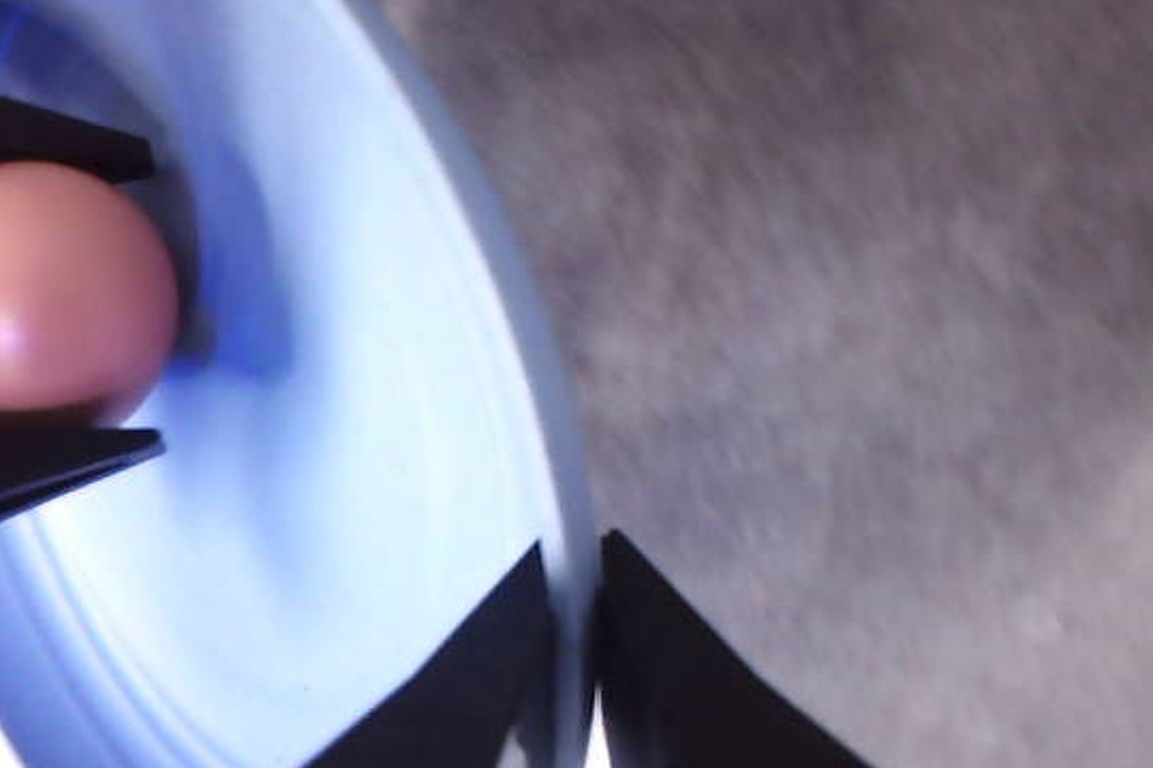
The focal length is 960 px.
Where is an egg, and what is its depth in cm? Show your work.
Location: (26, 300)
Endpoints: (10, 161), (36, 425)
Size in pixels = sqrt((36 - 10)**2 + (425 - 161)**2) = 265 px
Real size ~ 4.0 cm
Distance from the camera = focal length * real size / size in pixels = 960 * 4.0 / 265 = 14.5 cm
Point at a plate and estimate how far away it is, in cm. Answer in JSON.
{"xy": [172, 632], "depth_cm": 18.9}
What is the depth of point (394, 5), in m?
0.27
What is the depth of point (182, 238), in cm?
17.0
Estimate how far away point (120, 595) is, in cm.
19.7
